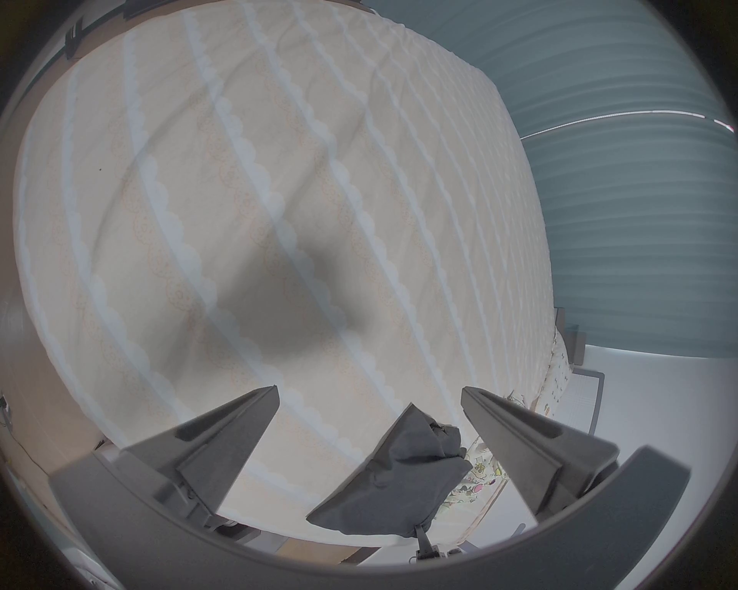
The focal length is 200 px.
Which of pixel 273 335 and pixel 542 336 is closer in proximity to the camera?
pixel 273 335

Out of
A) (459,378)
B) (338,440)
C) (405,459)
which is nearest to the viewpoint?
(338,440)

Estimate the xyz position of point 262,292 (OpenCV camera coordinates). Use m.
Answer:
(-0.081, -0.002, 0.144)

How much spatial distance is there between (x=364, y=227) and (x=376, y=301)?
0.075 metres

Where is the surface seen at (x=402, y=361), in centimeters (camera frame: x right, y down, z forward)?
(4.1, 7.9, 22.9)

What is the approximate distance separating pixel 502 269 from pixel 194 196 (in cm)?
51.3

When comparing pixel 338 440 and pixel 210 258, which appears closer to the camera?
pixel 210 258

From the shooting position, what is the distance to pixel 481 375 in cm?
35.8

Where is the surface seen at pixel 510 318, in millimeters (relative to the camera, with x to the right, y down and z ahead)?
(362, 60, 440)

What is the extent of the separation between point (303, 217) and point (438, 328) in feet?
0.709

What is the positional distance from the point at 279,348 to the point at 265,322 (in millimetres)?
25

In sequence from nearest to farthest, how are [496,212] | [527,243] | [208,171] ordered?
[208,171], [496,212], [527,243]

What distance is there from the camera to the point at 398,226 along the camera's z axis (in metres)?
0.215

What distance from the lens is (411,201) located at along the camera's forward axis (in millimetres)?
225

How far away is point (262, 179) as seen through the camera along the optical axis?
0.136 meters

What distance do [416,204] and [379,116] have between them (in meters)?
0.123

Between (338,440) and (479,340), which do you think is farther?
(479,340)

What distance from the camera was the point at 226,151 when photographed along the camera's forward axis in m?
0.117

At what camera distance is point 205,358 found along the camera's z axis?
12.0 centimetres

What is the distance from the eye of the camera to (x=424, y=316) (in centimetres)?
24.6

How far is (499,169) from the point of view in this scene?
1.343 feet

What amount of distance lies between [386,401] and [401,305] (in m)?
0.117

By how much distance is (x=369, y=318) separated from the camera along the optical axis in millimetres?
200
